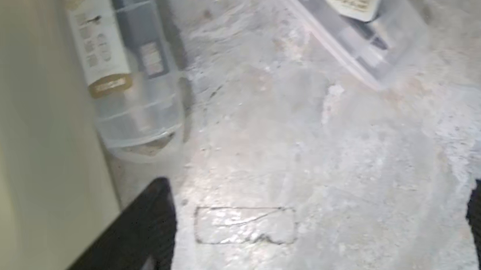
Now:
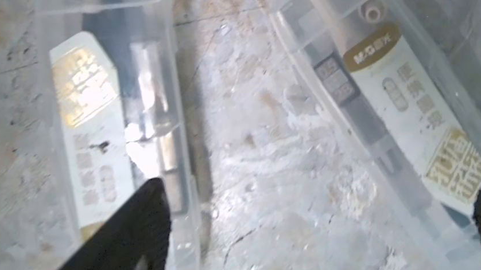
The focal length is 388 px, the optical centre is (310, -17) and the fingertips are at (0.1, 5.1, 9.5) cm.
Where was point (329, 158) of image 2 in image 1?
[269, 17]
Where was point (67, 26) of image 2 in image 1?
out of view
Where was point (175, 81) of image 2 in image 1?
out of view
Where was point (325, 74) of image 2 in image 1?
out of view
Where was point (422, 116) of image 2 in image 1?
out of view
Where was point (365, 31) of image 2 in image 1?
out of view
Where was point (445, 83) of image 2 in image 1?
out of view
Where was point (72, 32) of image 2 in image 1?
out of view
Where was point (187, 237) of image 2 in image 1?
[169, 91]
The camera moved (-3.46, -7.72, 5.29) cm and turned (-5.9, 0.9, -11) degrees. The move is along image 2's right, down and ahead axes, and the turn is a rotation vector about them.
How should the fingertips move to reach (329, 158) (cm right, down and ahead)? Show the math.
Match in image 1: (269, 17)
Lens distortion: small
With the camera's turn undone = (269, 17) rotated by (5.9, -0.9, 11) degrees = (261, -32)
Shift in y = -32 - 158 = -190 px
Pixels from centre = -32 - (-17) = -15 px
Depth = (focal length × move down - pixels from centre × move ahead) / shift = (388 × (-7.72) - (-15) × 5.29) / (-190) = (-2995.36 - (-79.35)) / (-190) = -2916.01 / (-190) = 15.3 cm
Right of the camera ≈ 0.7 cm
Down from the camera ≈ 6.5 cm
From the fingertips = (right, down, depth) - fingertips = (0.7, 6.5, 15.3) - (0.1, 5.1, 9.5) = (0.6, 1.4, 5.8) cm
Would the fingertips close on that exact spot? no
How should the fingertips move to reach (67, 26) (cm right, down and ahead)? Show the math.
Match in image 1: out of view, so can't triangulate
Depth ≈ 13.4 cm
Right of the camera = (x - centre x) × depth / focal length = (67 - 310) × 13.4 / 388 = -8.4 cm
Down from the camera = (y - centre y) × depth / focal length = (26 - (-17)) × 13.4 / 388 = 1.5 cm
From the fingertips = (right, down, depth) - fingertips = (-8.4, 1.5, 13.4) - (0.1, 5.1, 9.5) = (-8.5, -3.6, 3.9) cm
Would the fingertips close on that exact spot? no
